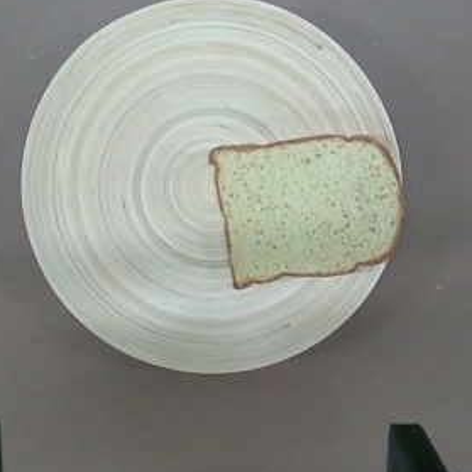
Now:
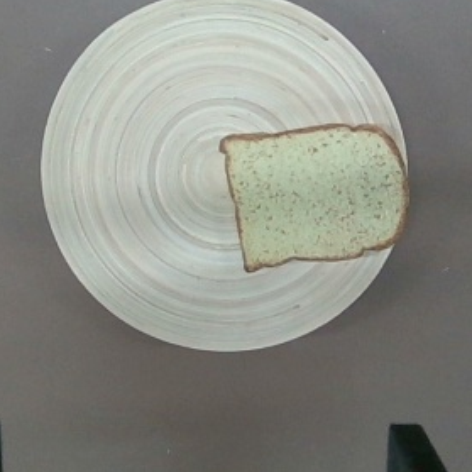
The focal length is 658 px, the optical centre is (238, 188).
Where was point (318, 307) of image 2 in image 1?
[310, 325]
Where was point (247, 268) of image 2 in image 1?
[236, 284]
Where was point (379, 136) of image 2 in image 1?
[374, 146]
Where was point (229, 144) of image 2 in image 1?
[219, 155]
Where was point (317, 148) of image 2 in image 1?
[310, 158]
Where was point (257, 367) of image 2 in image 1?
[244, 391]
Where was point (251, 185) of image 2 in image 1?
[241, 197]
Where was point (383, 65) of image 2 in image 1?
[375, 77]
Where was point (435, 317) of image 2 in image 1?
[428, 336]
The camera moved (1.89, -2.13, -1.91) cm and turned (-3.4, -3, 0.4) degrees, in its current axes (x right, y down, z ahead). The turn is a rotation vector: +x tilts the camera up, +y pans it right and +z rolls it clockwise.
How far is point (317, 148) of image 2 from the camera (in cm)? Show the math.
In image 1: (310, 158)
Lens distortion: small
Without the rotation = (310, 158) rotated by (3.4, 3, -0.4) degrees = (345, 118)
Shift in y = 118 - 148 = -30 px
Pixels from centre = 118 - 188 = -70 px
Depth = (focal length · move down - pixels from centre · move ahead) / shift = (658 · (-2.13) - (-70) · (-1.91)) / (-30) = (-1401.54 - 133.7) / (-30) = -1535.24 / (-30) = 51.2 cm
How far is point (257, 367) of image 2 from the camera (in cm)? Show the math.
In image 1: (244, 391)
Lens distortion: small
Without the rotation = (244, 391) rotated by (3.4, 3, -0.4) degrees = (279, 349)
Shift in x = 279 - 257 = 22 px
Pixels from centre = 279 - 238 = 41 px
Depth = (focal length · move right - pixels from centre · move ahead) / shift = (658 · 1.89 - 41 · (-1.91)) / 22 = (1243.62 - (-78.31)) / 22 = 1321.93 / 22 = 60.1 cm
